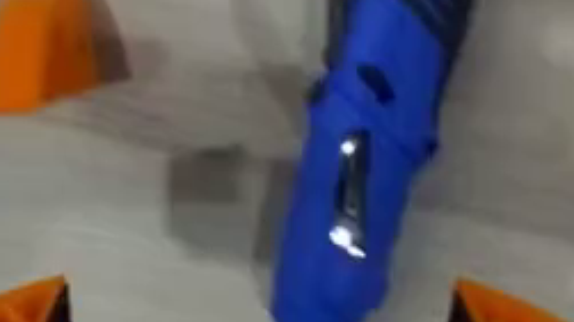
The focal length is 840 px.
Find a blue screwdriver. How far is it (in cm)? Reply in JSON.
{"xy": [403, 1], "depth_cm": 30.8}
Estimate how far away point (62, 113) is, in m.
0.365
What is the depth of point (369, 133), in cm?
31.8
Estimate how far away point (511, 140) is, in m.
0.357
